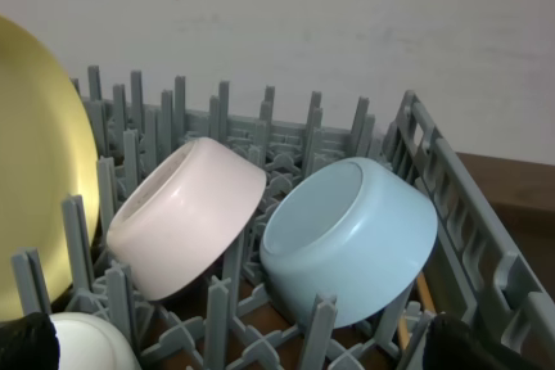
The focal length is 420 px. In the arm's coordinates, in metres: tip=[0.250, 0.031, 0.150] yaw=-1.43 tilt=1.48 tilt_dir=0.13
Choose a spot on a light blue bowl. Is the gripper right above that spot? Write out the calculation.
Light blue bowl: at (348, 240)
Spot straight below the gripper: below the image
Offset right in the image ≈ 0.067 m
Offset up in the image ≈ 0.116 m
Image right, in the arm's axes = (cos(yaw), sin(yaw)) = (cos(-1.43), sin(-1.43)) = (0.140, -0.990)
Image up, in the arm's axes = (-sin(yaw), cos(yaw)) = (0.990, 0.140)
Move = offset right · image right + offset up · image up = 0.067 · (0.140, -0.990) + 0.116 · (0.990, 0.140) = (0.124, -0.050) m
Target = tip + move = (0.250, 0.031) + (0.124, -0.050) = (0.374, -0.019) m
Length of the move = √(0.124² + (-0.050)²) = 0.134 m
Lined up (within 0.02 m)? 0.134 ≥ 0.02, so no
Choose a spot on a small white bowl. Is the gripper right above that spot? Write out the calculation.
Small white bowl: at (185, 213)
Spot straight below the gripper: below the image
Offset right in the image ≈ -0.023 m
Offset up in the image ≈ 0.132 m
Image right, in the arm's axes = (cos(yaw), sin(yaw)) = (cos(-1.43), sin(-1.43)) = (0.140, -0.990)
Image up, in the arm's axes = (-sin(yaw), cos(yaw)) = (0.990, 0.140)
Move = offset right · image right + offset up · image up = -0.023 · (0.140, -0.990) + 0.132 · (0.990, 0.140) = (0.127, 0.041) m
Target = tip + move = (0.250, 0.031) + (0.127, 0.041) = (0.377, 0.072) m
Length of the move = √(0.127² + 0.041²) = 0.133 m
Lined up (within 0.02 m)? 0.133 ≥ 0.02, so no
